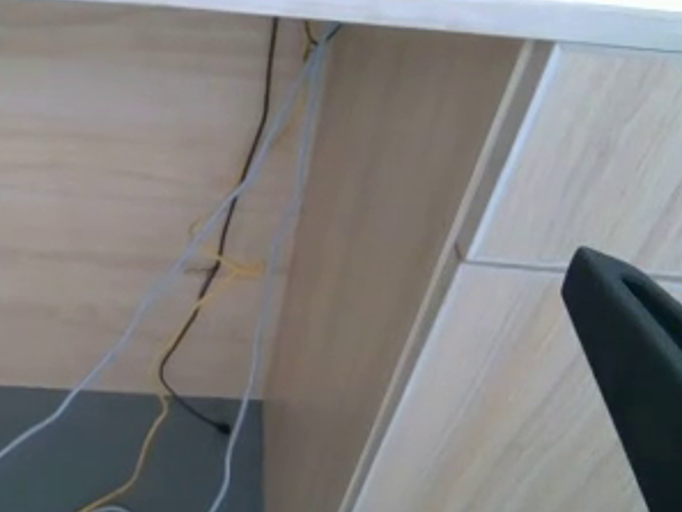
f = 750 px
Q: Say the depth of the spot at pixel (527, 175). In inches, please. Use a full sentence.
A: Looking through the camera, the spot at pixel (527, 175) is about 14.9 inches away.
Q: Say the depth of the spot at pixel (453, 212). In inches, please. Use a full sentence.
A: Looking through the camera, the spot at pixel (453, 212) is about 16.5 inches away.
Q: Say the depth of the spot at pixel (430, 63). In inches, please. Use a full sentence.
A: Looking through the camera, the spot at pixel (430, 63) is about 19.3 inches away.
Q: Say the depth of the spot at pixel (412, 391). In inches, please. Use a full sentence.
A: Looking through the camera, the spot at pixel (412, 391) is about 19.5 inches away.
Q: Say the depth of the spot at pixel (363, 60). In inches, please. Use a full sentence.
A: Looking through the camera, the spot at pixel (363, 60) is about 27.2 inches away.
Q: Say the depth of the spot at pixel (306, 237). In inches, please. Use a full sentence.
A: Looking through the camera, the spot at pixel (306, 237) is about 37.0 inches away.
